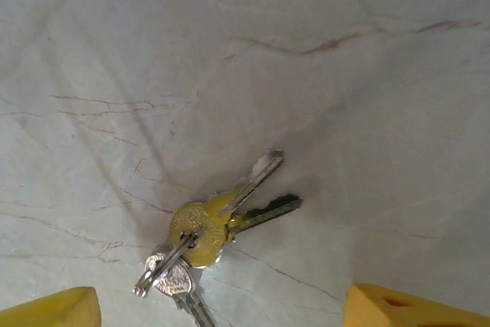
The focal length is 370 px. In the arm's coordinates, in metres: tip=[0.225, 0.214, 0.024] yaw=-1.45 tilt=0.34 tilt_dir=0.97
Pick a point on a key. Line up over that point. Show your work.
Key: at (200, 229)
Spot straight below the gripper: (233, 276)
Gap right in the picture ~ -0.008 m
Gap up in the picture ~ 0.015 m
Picture right, in the arm's axes = (cos(yaw), sin(yaw)) = (cos(-1.45), sin(-1.45)) = (0.121, -0.993)
Picture up, in the arm's axes = (-sin(yaw), cos(yaw)) = (0.993, 0.121)
Move = gap right * picture right + gap up * picture up = -0.008 * (0.121, -0.993) + 0.015 * (0.993, 0.121) = (0.014, 0.010) m
Target = tip + move = (0.225, 0.214) + (0.014, 0.010) = (0.239, 0.224) m
Distance to move = sqrt(0.014**2 + 0.010**2) = 0.017 m
Lined up before the move (within 0.02 m)? 0.017 < 0.02, so yes
